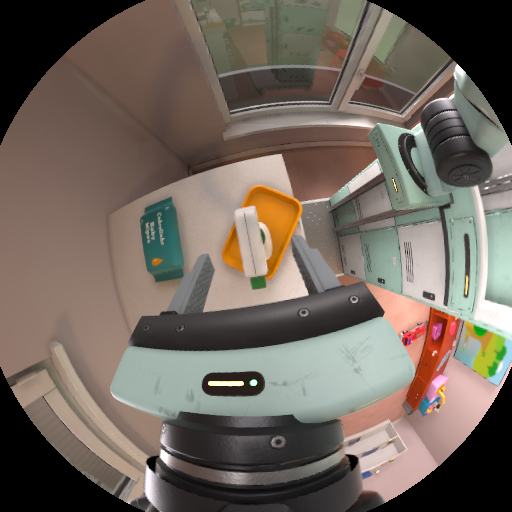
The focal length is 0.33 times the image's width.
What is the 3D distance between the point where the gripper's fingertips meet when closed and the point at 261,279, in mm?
36

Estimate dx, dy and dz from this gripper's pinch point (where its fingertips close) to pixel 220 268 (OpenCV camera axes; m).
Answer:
(-0.083, 0.033, 0.255)

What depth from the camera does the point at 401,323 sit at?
1227 millimetres

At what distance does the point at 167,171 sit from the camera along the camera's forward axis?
904 millimetres

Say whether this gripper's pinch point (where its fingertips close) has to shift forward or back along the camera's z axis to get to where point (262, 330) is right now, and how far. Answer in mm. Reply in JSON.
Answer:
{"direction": "back", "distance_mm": 98}

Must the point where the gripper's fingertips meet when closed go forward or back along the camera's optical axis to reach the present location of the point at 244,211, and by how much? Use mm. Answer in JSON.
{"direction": "forward", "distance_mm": 24}

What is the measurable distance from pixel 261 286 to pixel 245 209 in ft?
0.278

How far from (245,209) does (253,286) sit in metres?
0.083

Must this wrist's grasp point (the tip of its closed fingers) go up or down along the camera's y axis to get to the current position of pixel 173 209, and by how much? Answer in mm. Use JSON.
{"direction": "up", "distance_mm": 116}

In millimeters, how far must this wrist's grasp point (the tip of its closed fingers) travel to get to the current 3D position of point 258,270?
27

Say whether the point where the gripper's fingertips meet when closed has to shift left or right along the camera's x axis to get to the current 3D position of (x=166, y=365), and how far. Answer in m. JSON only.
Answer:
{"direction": "left", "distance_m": 0.027}

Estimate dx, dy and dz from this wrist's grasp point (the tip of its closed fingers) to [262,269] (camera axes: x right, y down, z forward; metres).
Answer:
(0.011, 0.016, 0.019)

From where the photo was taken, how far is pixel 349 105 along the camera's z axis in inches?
28.79

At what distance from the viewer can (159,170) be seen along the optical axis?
80.8cm

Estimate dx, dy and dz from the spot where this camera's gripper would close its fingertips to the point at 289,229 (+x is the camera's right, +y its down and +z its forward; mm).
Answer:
(83, -60, 230)

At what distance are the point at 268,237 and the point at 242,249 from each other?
148 millimetres

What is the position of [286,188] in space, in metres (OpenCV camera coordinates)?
(0.075, -0.166, 0.387)

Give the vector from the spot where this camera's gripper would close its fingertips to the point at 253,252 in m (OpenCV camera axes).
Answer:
(0.002, -0.002, 0.020)

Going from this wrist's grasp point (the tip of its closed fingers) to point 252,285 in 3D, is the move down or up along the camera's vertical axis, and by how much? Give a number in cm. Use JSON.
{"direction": "down", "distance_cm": 3.3}

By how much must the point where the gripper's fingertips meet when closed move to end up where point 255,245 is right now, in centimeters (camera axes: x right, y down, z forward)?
(0.4, -0.9, 2.0)
